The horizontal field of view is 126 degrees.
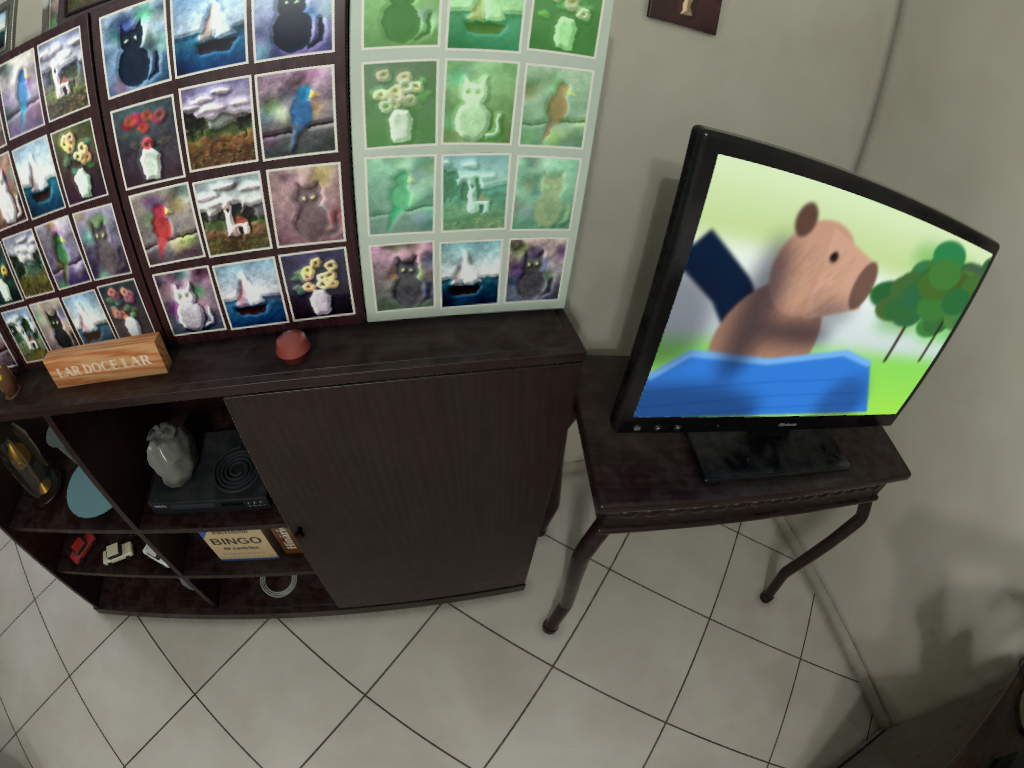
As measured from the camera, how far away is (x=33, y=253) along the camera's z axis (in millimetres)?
506

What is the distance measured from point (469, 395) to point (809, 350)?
2.194 ft

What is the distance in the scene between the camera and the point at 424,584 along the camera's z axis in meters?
1.361

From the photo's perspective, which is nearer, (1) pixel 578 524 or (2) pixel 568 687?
(2) pixel 568 687

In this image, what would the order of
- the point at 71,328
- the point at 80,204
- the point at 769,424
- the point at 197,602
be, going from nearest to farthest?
the point at 80,204 → the point at 71,328 → the point at 769,424 → the point at 197,602

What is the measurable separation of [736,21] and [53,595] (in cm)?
313.9

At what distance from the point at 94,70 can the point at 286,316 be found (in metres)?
0.569

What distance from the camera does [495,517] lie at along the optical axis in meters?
1.159

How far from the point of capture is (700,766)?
3.543 feet

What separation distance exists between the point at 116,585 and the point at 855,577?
2888 millimetres

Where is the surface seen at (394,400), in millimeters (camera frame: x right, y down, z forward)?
(-207, 29, 803)

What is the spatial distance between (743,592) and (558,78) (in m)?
1.838

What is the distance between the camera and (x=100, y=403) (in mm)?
626

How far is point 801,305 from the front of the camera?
71.1 centimetres

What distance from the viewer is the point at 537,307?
2.960 feet

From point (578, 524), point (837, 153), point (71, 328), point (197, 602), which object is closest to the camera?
point (71, 328)

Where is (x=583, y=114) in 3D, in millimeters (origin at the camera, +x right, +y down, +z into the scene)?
(114, -430, 653)

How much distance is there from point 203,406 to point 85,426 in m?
0.497

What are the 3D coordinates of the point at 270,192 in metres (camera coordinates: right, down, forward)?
(-0.376, -0.298, 0.617)

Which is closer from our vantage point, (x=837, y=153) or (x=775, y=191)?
(x=775, y=191)

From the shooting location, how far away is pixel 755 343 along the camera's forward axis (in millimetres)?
766

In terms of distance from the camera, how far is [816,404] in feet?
2.948

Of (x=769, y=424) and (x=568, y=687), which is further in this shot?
(x=568, y=687)
